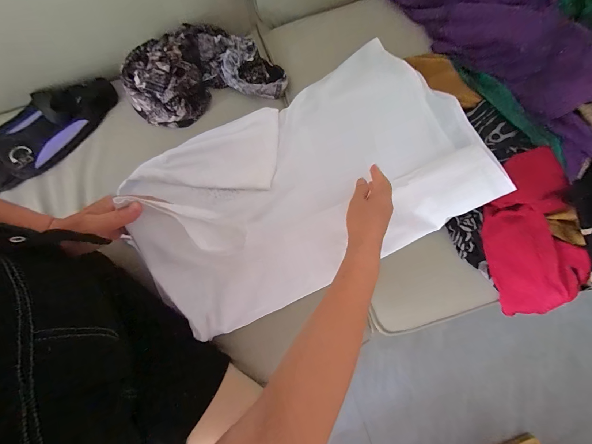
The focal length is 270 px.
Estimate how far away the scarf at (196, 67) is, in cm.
52.5
